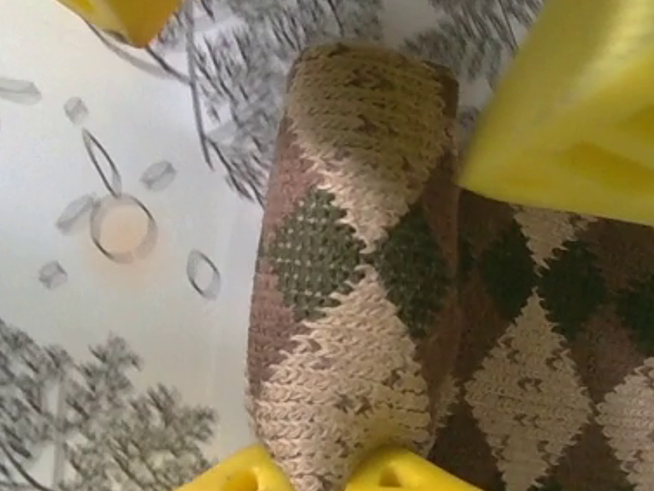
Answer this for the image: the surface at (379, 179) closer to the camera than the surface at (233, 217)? Yes.
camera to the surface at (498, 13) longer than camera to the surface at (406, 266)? Yes.
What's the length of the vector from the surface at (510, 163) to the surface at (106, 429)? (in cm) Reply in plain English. approx 6.7 cm
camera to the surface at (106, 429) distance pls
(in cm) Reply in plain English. The camera is 9.7 cm from the surface at (106, 429).
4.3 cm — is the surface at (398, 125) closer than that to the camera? No.
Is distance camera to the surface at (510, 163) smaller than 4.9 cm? No.
